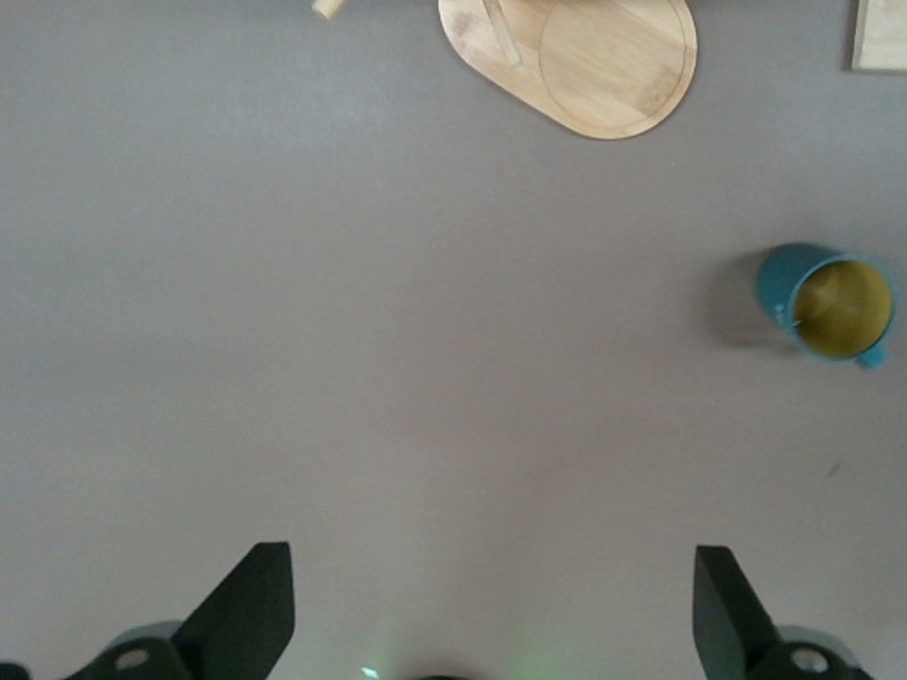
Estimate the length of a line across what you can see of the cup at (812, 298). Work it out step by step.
True size ≈ 10.9 cm
Edge pixels: (758, 286), (894, 318)
Size in the image = sqrt((894 - 758)^2 + (318 - 286)^2) = 140 px
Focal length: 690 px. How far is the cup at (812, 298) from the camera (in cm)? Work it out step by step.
Depth = focal length * true size / size in the image = 690 * 10.9 / 140 = 53.7 cm
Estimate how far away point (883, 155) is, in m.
0.58
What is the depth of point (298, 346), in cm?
63.3
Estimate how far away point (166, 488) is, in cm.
67.4
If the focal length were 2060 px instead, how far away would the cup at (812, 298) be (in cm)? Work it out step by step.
Depth = focal length * true size / size in the image = 2060 * 10.9 / 140 = 160.4 cm
